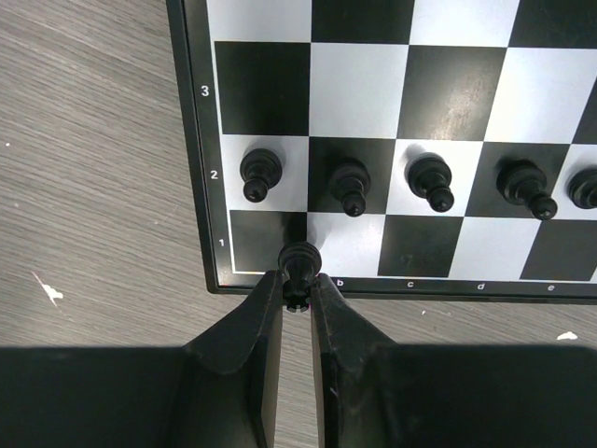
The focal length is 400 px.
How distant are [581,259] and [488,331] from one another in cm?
6.7

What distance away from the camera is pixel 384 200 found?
15.9 centimetres

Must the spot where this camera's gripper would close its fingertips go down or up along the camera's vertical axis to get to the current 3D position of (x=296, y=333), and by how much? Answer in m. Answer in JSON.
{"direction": "down", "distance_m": 0.041}

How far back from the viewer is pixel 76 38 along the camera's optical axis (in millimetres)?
147

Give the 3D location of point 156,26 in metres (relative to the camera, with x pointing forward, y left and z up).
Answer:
(0.144, 0.051, 0.070)

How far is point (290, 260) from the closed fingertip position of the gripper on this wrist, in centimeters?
0.9

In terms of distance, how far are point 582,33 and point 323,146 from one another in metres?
0.09

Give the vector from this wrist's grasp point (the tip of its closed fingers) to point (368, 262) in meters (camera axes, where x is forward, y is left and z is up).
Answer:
(0.026, -0.032, 0.003)

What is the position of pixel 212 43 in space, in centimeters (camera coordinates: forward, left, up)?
(13.2, 2.8, 5.9)

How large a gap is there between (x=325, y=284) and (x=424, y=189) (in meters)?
0.05

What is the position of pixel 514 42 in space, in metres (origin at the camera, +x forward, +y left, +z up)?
(0.127, -0.069, 0.058)

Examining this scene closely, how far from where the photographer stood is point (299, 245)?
16.2cm

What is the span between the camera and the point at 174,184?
0.583 ft

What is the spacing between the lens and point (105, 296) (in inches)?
8.41

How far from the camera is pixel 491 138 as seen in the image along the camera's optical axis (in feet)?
0.47

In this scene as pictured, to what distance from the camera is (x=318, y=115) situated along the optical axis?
0.467ft

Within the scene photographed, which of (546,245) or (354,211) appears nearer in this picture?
(354,211)

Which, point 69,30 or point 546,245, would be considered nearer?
point 69,30

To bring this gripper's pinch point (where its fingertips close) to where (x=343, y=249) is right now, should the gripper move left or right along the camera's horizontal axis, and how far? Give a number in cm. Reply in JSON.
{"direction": "right", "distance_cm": 2.1}

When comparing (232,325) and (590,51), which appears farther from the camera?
(590,51)

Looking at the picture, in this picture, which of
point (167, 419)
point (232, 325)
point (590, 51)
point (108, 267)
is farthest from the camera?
point (108, 267)

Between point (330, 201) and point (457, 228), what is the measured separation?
5.3cm

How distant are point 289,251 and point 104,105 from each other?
9.3cm

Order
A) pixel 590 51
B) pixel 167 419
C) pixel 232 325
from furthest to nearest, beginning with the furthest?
pixel 590 51, pixel 232 325, pixel 167 419

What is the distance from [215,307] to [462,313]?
0.430ft

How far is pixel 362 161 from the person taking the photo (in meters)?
0.15

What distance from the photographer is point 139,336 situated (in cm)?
22.9
